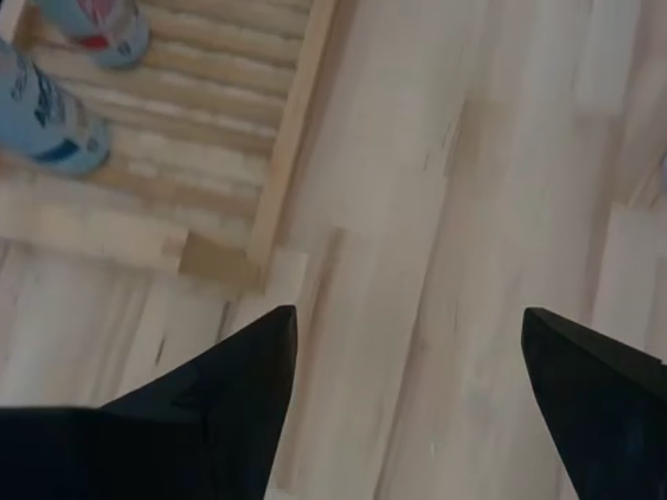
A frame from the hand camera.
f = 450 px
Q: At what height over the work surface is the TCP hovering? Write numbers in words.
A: Ten inches
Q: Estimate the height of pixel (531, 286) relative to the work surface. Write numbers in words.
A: Zero inches
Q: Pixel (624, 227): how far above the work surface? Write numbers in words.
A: Zero inches
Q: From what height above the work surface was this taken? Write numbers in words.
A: Fourteen inches
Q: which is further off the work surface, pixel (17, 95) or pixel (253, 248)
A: Pixel (17, 95)
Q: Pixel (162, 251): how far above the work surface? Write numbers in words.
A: Seven inches
